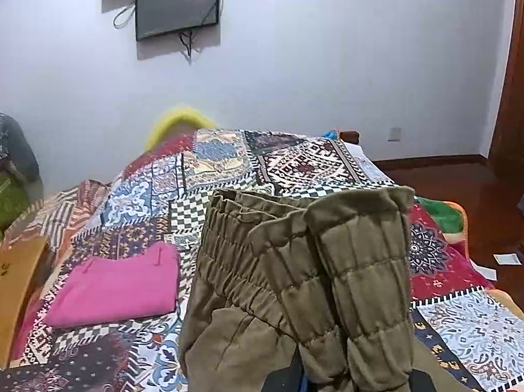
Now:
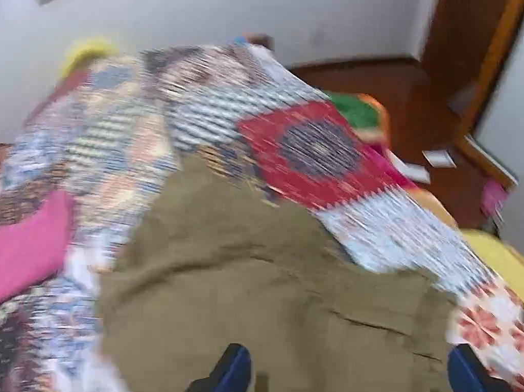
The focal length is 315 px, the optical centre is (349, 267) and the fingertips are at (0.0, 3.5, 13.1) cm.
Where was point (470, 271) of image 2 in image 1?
out of view
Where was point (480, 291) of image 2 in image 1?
out of view
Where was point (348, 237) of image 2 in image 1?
[439, 325]
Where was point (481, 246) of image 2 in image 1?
out of view
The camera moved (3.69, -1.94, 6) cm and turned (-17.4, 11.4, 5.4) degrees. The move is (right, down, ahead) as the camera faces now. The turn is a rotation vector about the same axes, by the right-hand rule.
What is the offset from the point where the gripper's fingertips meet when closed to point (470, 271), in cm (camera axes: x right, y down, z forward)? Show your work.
Same point in image 1: out of view, so can't triangulate
Depth by eye: about 30.1 cm
Right of the camera: about 12.2 cm
Down from the camera: about 0.4 cm
From the fingertips = (right, down, depth) - fingertips = (12.2, 0.4, 30.1) - (0.0, 3.5, 13.1) = (12.2, -3.1, 17.0) cm
Is that point where the fingertips would close? no
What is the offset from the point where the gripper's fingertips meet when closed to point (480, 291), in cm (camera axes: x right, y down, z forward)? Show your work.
Same point in image 1: out of view, so can't triangulate
Depth by eye: about 28.5 cm
Right of the camera: about 12.7 cm
Down from the camera: about 2.3 cm
From the fingertips = (right, down, depth) - fingertips = (12.7, 2.3, 28.5) - (0.0, 3.5, 13.1) = (12.7, -1.2, 15.4) cm
Is that point where the fingertips would close? no
